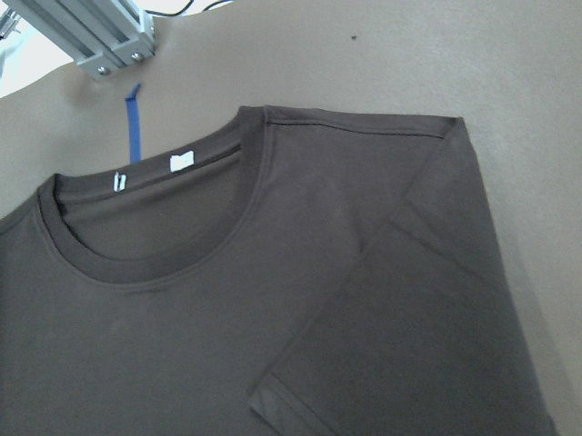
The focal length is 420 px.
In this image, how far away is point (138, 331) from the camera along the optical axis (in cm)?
28.7

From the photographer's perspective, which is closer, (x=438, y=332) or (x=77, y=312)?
(x=438, y=332)

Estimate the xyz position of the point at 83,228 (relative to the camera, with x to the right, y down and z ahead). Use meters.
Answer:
(-0.162, 0.009, 0.325)

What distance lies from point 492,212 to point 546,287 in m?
0.049

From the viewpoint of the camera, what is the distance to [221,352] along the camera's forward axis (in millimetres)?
265

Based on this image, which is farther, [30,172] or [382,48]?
[30,172]

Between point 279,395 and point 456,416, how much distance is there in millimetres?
97

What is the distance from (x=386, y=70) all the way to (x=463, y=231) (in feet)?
0.403

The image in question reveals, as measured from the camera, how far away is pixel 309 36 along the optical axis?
1.034 feet

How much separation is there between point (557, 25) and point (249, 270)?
9.83 inches

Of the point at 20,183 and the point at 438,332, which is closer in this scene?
the point at 438,332

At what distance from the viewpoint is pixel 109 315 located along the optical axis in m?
0.297

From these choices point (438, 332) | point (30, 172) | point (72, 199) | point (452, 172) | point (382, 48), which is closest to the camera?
point (438, 332)

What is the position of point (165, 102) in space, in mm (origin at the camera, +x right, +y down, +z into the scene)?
(-101, -92, 336)

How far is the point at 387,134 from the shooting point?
0.900 feet

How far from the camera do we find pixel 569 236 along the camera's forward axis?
22.8cm

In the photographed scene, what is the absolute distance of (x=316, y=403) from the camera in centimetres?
24.0

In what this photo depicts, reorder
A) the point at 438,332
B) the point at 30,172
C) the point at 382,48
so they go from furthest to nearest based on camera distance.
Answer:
the point at 30,172
the point at 382,48
the point at 438,332

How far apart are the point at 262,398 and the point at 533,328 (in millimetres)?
156

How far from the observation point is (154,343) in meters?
0.281

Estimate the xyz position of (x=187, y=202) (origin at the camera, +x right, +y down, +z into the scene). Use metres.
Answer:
(-0.076, -0.011, 0.304)

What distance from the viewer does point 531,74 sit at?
0.260 meters

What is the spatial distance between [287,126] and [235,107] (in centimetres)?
4.8
